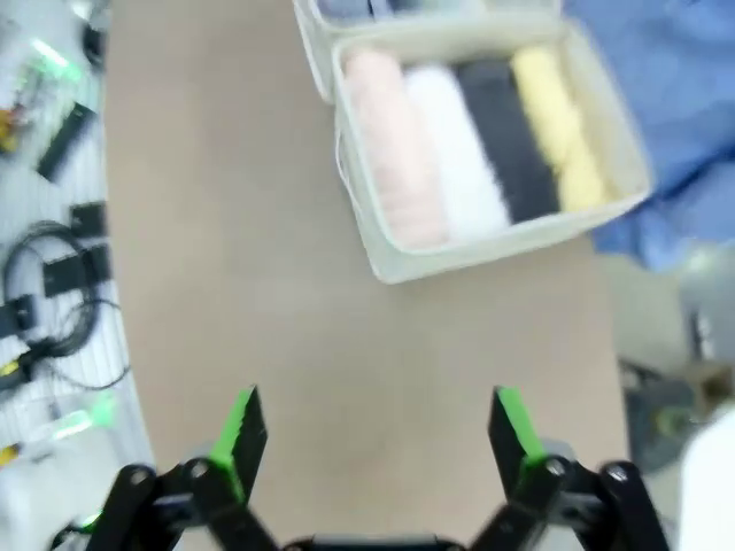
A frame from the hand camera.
Report the depth value at the surface at (503, 185). A rough figure will do. Spell it out.
Forty centimetres
What's the camera depth reading for the rolled towels at (467, 144)? A rough figure will do. Spell it out.
Forty centimetres
how far between the surface at (17, 311) and the rolled towels at (467, 144)
A rough figure will do. Spell it out.
Seventy-six centimetres
Could you estimate how far the surface at (689, 356) is from the camera? A rough figure will do. Spell it out.
One hundred forty-four centimetres
Please report the distance between the lens and the surface at (17, 311). A rough figure will do. Spell it out.
Fifty-five centimetres
What's the straight distance from the surface at (718, 394) over to the surface at (503, 185)? A rough figure will do. Spell it out.
One hundred sixty-two centimetres
Pick the farther one: the surface at (354, 37) or the surface at (626, 411).
The surface at (626, 411)
Distance from camera: which is greater, the surface at (407, 297) or the surface at (718, 394)?
The surface at (718, 394)
